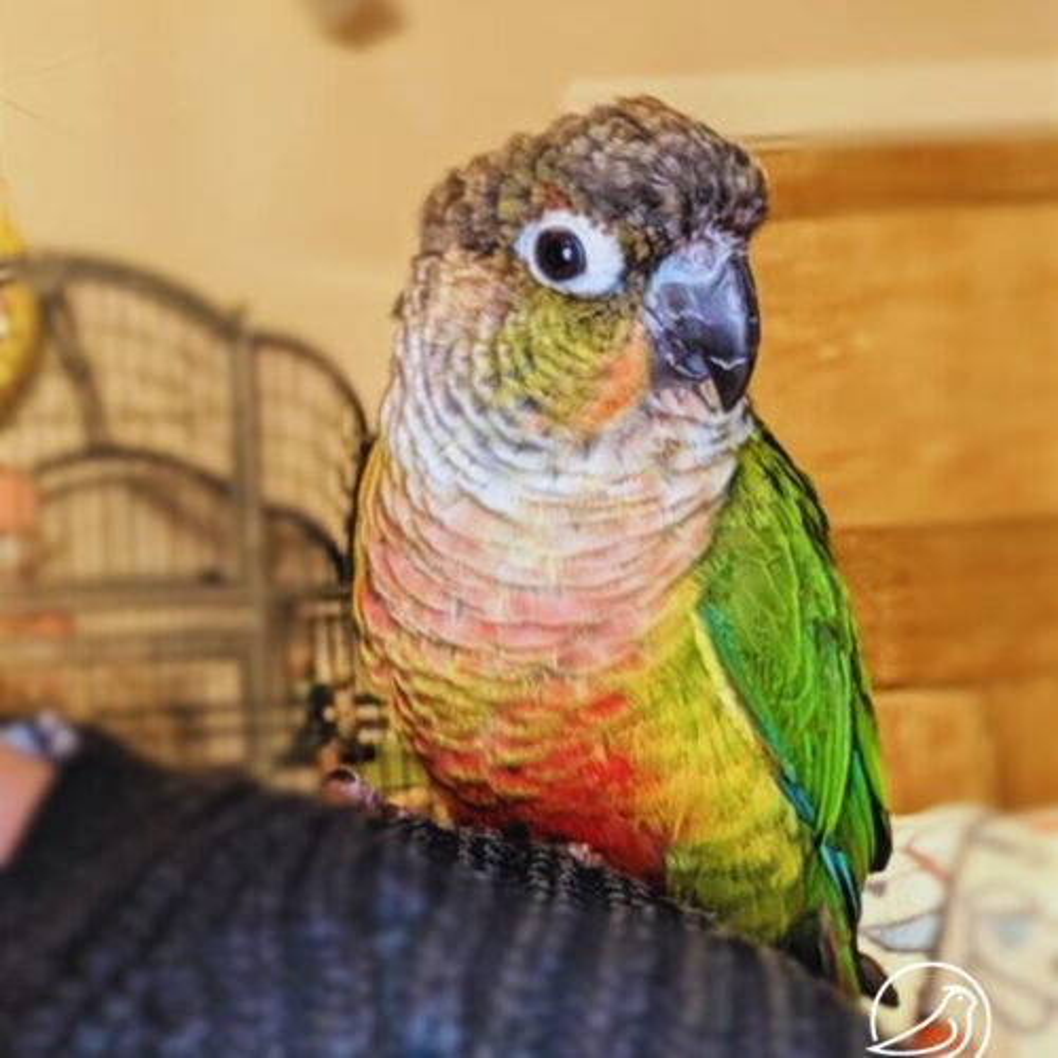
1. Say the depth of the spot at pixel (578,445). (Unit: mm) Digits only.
474
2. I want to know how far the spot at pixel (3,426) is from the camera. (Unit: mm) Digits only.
473
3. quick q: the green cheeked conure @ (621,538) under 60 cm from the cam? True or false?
true
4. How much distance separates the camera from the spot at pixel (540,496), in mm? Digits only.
475
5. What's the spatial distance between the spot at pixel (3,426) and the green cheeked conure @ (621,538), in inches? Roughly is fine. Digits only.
4
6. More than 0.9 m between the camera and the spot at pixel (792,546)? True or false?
false
